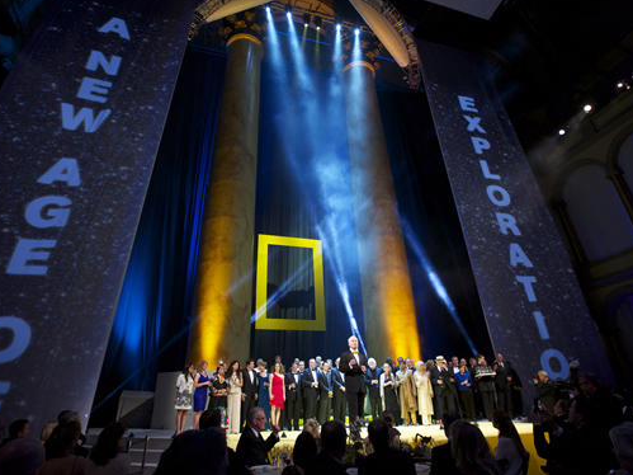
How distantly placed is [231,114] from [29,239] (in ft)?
21.5

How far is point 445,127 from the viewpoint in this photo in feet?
27.3

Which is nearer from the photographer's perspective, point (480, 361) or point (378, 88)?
point (480, 361)

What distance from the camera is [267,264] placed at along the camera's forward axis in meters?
11.1

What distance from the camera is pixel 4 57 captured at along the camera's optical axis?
29.3 ft

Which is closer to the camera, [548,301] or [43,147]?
[43,147]

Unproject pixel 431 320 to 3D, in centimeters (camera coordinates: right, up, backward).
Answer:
(370, -266, -1267)

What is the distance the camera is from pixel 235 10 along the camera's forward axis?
961 cm

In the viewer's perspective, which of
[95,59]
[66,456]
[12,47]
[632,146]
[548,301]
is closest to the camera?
[66,456]

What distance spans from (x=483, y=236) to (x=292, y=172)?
7.33 meters

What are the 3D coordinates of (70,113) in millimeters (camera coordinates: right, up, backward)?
(-3364, 1691, -5211)

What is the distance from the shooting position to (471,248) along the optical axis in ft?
22.9

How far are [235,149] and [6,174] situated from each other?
216 inches

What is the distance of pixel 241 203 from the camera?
907cm

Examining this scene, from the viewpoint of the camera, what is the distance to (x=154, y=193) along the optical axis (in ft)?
36.1

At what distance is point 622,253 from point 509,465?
38.1 ft

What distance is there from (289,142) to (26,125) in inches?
365

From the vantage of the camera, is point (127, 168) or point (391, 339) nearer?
point (127, 168)

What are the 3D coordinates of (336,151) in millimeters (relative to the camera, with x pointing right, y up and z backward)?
(733, 3110, -14092)

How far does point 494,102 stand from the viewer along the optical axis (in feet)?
31.1

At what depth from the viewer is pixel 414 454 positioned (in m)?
3.96

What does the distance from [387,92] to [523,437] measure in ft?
47.1

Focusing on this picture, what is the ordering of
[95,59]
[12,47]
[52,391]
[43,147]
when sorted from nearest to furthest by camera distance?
[52,391] < [43,147] < [95,59] < [12,47]
